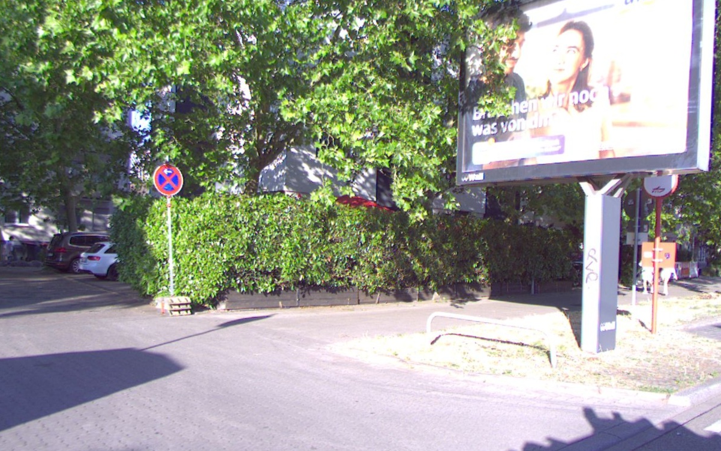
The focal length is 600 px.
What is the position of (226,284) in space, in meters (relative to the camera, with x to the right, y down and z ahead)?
(-2.71, 1.15, 11.84)

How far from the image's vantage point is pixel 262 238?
12.2 metres

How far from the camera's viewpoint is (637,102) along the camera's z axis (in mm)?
8665

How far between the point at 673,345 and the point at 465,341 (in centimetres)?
328

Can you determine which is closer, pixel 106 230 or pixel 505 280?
pixel 106 230

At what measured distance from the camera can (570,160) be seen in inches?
357

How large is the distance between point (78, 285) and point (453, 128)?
13.0 metres

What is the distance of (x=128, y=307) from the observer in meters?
12.4

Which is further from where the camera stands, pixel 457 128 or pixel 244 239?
pixel 244 239

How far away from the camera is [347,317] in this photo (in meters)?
11.8

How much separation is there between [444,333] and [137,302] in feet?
24.5

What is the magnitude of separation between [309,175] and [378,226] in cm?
895

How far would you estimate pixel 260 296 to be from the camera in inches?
492

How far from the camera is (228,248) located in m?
11.5

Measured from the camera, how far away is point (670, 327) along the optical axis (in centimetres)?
1118

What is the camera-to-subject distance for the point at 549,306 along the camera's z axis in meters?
16.0

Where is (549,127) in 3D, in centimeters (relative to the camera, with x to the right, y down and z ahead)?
(291, -145, 957)

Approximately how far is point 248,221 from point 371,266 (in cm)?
380

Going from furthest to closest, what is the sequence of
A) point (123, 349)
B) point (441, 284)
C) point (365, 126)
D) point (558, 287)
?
point (558, 287) > point (441, 284) > point (365, 126) > point (123, 349)

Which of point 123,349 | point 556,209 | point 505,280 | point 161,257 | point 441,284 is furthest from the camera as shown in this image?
point 505,280

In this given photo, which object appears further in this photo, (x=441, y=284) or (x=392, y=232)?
(x=441, y=284)

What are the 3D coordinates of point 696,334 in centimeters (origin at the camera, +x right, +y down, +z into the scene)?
(562, 178, 1047)

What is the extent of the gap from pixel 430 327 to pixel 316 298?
409 cm
